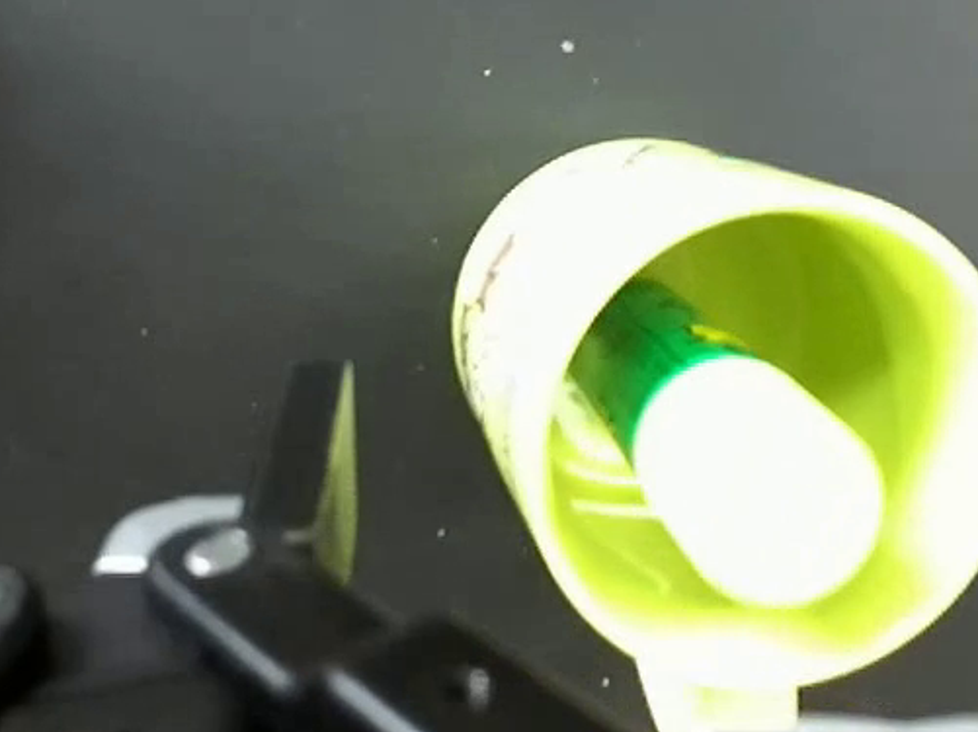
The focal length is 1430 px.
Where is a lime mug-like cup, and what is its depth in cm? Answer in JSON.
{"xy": [811, 266], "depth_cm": 29.3}
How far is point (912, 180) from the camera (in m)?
0.336
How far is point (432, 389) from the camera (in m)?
0.327
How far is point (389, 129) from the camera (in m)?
0.315
